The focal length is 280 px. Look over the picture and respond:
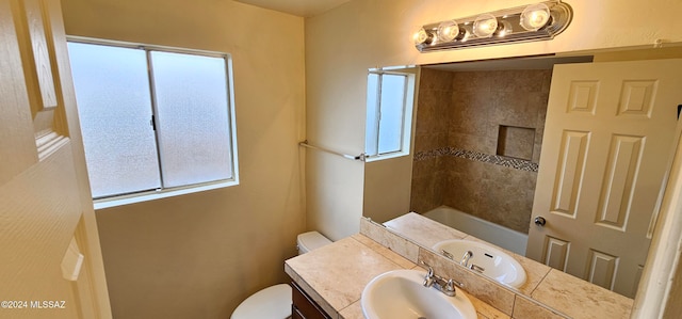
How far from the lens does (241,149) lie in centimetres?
206

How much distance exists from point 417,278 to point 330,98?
1.30 m

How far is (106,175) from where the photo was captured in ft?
5.60

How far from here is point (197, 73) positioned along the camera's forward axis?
192 centimetres

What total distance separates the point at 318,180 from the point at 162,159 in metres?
1.10

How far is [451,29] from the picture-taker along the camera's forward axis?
1249 millimetres

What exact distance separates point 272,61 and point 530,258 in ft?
6.33

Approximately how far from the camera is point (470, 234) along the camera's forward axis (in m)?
1.33

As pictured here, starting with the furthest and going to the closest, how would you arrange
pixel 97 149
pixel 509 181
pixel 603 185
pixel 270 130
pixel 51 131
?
pixel 270 130, pixel 97 149, pixel 509 181, pixel 603 185, pixel 51 131

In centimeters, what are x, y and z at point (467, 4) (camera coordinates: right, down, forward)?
(54, -67, 122)

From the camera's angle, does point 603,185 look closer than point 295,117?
Yes

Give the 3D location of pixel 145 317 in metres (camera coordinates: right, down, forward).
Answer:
(-1.30, 1.05, 1.89)

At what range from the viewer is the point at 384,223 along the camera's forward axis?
1.65 meters

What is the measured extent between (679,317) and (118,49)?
224 cm

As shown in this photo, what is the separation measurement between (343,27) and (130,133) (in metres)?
1.49

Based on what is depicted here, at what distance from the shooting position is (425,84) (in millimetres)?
1432

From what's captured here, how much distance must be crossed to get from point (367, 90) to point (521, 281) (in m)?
1.25

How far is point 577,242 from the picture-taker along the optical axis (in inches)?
40.8

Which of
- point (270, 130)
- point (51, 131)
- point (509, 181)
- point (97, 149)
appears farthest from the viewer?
point (270, 130)

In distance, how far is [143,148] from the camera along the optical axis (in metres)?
1.80

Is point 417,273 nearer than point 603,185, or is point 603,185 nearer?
point 603,185

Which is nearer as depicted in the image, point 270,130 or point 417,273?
point 417,273

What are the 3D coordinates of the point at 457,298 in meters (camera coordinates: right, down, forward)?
(0.48, 0.57, 1.16)
